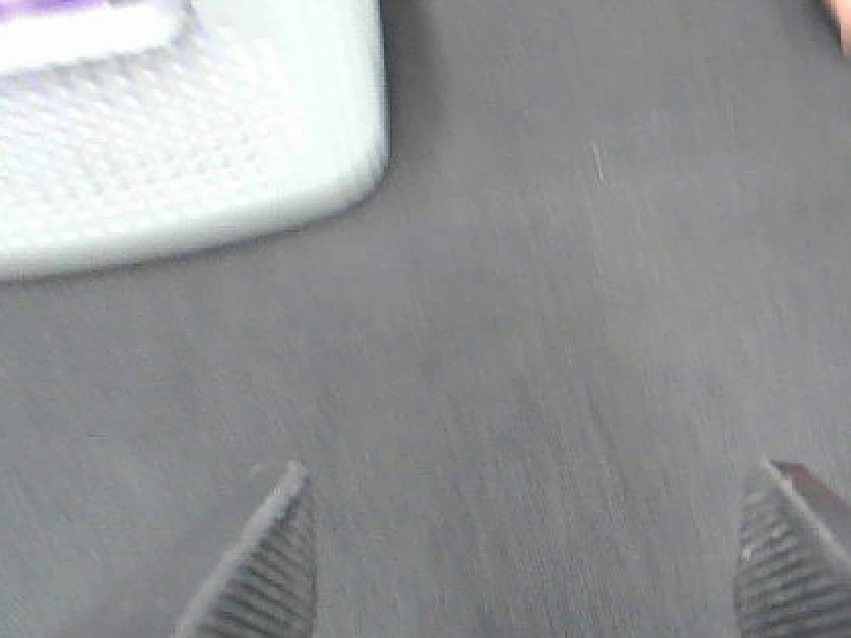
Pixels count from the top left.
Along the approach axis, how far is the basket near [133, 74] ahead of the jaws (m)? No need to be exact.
approx. 0.27 m
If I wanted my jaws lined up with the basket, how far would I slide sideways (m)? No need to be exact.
left by 0.14 m
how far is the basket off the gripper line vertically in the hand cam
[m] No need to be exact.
up by 0.01 m
